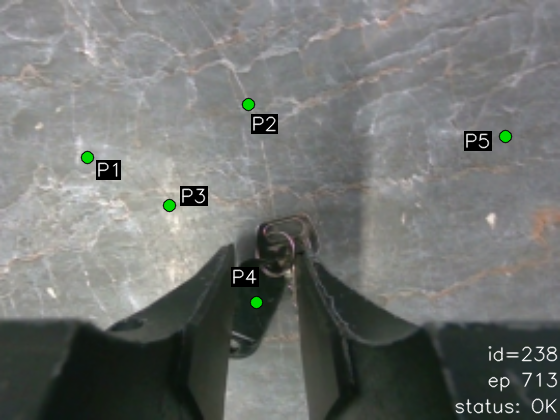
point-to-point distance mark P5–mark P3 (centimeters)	13.4
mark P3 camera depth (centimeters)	15.8
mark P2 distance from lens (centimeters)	14.9
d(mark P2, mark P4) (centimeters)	8.1
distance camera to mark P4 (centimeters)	16.0
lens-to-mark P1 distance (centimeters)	15.7
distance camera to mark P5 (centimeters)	14.2
